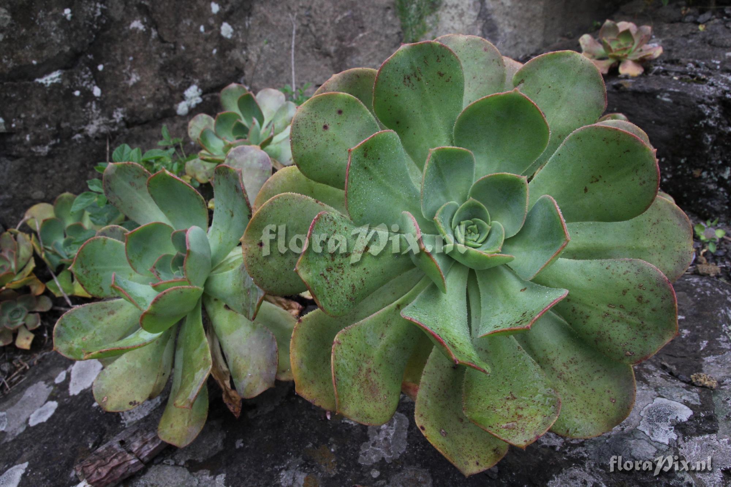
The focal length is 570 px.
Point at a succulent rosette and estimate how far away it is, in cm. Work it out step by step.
Pixel: (472, 247)
Opposite edges: (293, 123), (640, 360)
Apparent span = √((640 − 293)² + (360 − 123)²) = 420 px
True span ≈ 26.1 cm
Depth = focal length × true span / apparent span = 570 × 26.1 / 420 = 35.4 cm
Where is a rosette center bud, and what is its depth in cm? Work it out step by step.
Pixel: (470, 224)
Opposite edges: (469, 246), (472, 199)
Apparent span = √((472 − 469)² + (246 − 199)²) = 47 px
True span ≈ 3.1 cm
Depth = focal length × true span / apparent span = 570 × 3.1 / 47 = 37.6 cm
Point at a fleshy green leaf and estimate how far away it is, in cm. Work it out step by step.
Pixel: (374, 362)
Opposite edges: (352, 418), (422, 279)
Apparent span = √((422 − 352)² + (418 − 279)²) = 156 px
True span ≈ 9.3 cm
Depth = focal length × true span / apparent span = 570 × 9.3 / 156 = 34.0 cm
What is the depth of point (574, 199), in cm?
36.4
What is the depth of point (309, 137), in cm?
36.0
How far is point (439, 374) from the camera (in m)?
0.355
